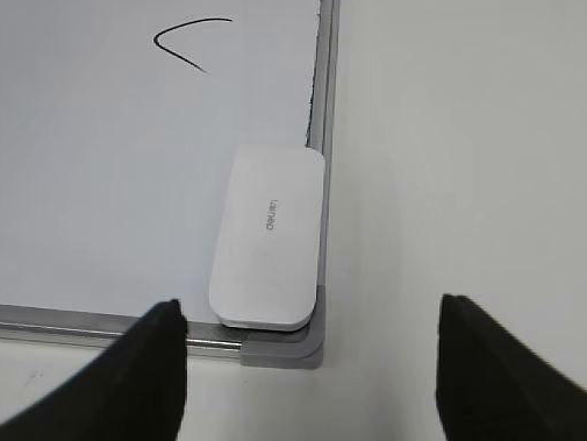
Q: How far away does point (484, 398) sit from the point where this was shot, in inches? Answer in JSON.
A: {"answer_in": 3.7}
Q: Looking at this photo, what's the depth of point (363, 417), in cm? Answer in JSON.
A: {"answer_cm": 31.8}
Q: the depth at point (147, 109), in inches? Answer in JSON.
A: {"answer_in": 17.1}
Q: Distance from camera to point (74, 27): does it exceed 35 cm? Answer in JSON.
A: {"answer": true}
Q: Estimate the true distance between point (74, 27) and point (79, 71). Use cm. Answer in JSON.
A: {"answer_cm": 5.5}
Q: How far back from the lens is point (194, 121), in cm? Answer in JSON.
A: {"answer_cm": 43.0}
